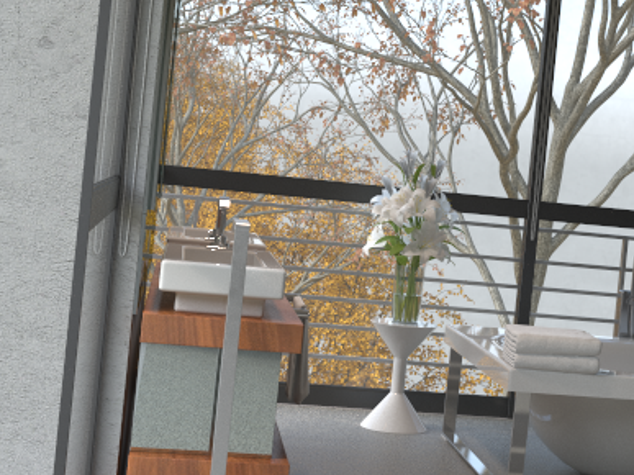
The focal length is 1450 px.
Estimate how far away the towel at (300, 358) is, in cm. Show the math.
Edges: (298, 294), (298, 404)
Physical span ~ 38.7 cm
Span in pixels = 404 - 294 = 110 px
Distance from the camera = focal length * physical span / span in pixels = 1450 * 38.7 / 110 = 510.1 cm
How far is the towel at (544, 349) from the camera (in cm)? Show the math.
Edges: (499, 344), (599, 353)
Physical span ~ 37.2 cm
Span in pixels = sqrt((599 - 499)**2 + (353 - 344)**2) = 100 px
Distance from the camera = focal length * physical span / span in pixels = 1450 * 37.2 / 100 = 539.4 cm
